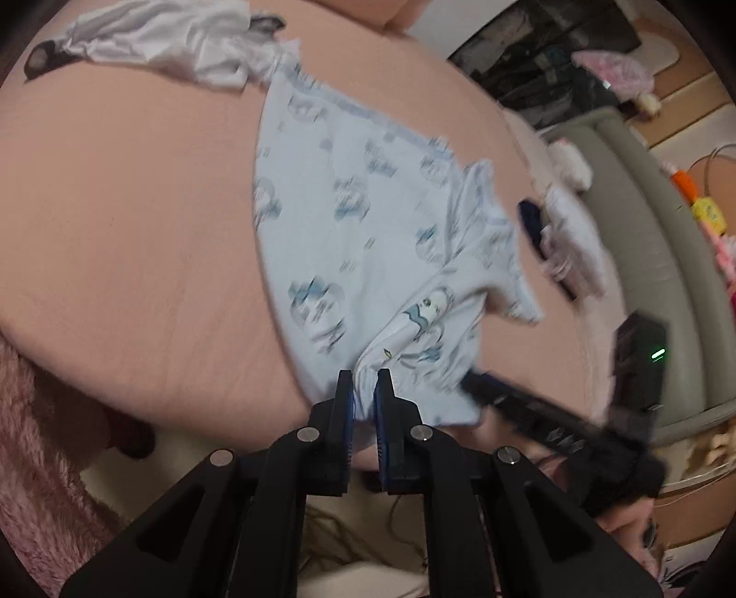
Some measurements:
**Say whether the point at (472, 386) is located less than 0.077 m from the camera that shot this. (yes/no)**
No

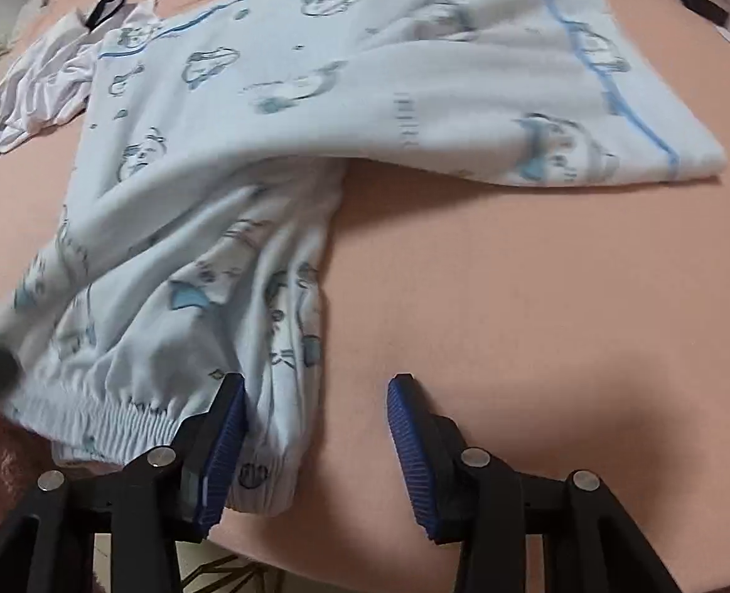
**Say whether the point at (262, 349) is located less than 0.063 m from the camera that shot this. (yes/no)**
No

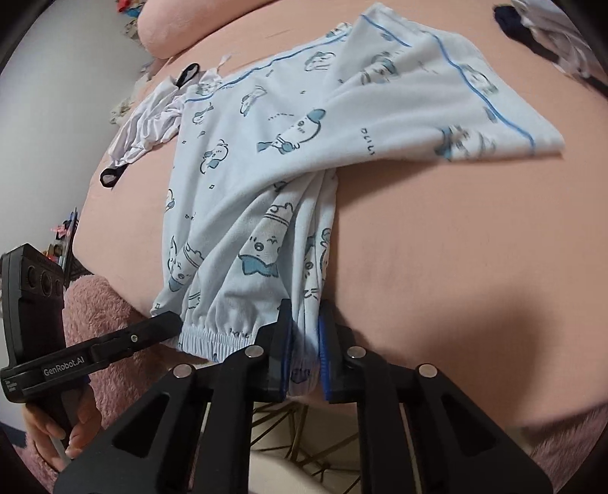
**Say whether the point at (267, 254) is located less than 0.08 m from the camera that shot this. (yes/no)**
No

